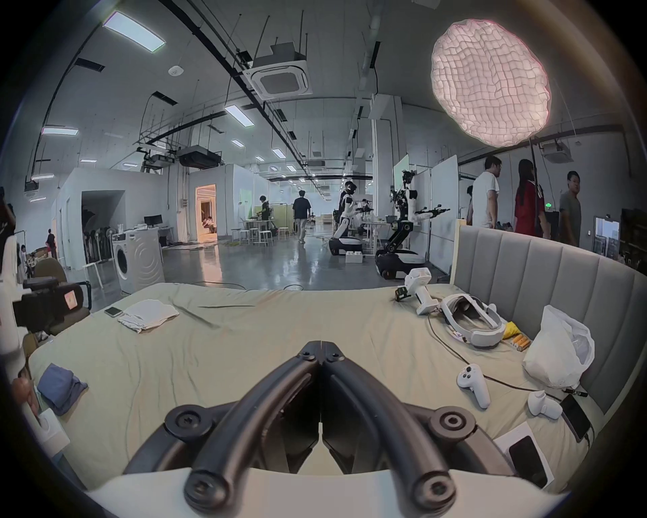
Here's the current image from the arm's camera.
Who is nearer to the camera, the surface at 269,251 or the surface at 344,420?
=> Between the surface at 269,251 and the surface at 344,420, the one that comes first in depth is the surface at 344,420.
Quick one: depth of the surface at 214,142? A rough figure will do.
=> The distance between the lens and the surface at 214,142 is 543 cm.
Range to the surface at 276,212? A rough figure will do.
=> Seen from the camera, the surface at 276,212 lies at a depth of 645 cm.
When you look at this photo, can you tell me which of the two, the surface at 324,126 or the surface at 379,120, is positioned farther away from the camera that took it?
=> From the camera's viewpoint, the farther of the surface at 324,126 and the surface at 379,120 is the surface at 324,126.
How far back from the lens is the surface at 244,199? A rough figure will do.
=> Along the camera's viewing axis, the surface at 244,199 is 658 cm out.
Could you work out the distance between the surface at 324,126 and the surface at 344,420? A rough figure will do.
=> Taking depth into account, the surface at 324,126 and the surface at 344,420 are 770 cm apart.
